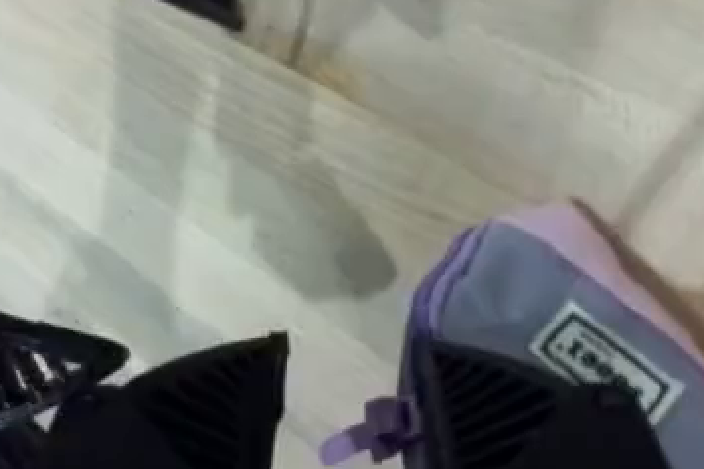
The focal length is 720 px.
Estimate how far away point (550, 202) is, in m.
0.255
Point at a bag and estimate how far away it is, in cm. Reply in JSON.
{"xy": [528, 295], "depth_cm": 21.6}
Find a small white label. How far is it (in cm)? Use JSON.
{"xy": [578, 347], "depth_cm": 20.7}
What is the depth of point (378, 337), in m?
0.312
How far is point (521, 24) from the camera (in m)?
0.251
